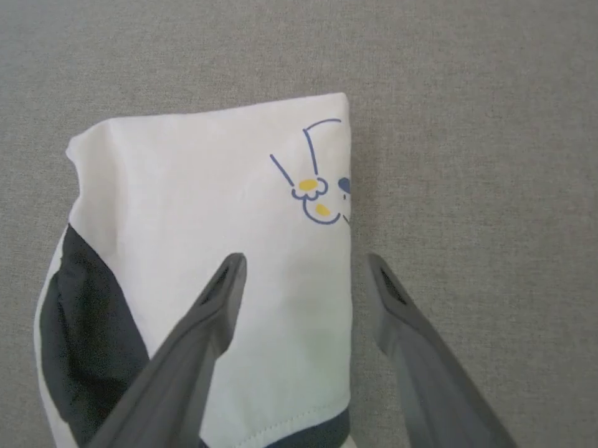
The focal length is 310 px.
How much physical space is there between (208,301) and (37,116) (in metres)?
0.26

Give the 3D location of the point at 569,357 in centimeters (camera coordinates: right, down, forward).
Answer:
(13.5, 6.7, 14.7)

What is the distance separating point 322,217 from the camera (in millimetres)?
149

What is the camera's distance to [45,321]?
0.16 m

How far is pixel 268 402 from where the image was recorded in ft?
0.43

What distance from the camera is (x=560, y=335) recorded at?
5.91 inches

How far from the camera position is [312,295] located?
0.14 metres

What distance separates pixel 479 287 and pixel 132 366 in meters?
0.18

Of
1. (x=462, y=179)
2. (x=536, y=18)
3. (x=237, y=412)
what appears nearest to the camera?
(x=237, y=412)

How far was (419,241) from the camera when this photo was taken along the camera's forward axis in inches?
6.77

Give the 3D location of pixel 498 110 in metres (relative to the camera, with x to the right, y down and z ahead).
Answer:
(0.127, -0.073, 0.191)

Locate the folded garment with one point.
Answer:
[207, 206]

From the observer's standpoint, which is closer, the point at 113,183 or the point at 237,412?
the point at 237,412

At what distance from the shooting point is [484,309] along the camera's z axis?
0.519 ft

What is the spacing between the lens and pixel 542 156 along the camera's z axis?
17.8cm

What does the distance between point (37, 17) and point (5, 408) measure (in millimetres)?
340

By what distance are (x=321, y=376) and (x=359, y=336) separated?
36 mm

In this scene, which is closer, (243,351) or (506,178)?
(243,351)
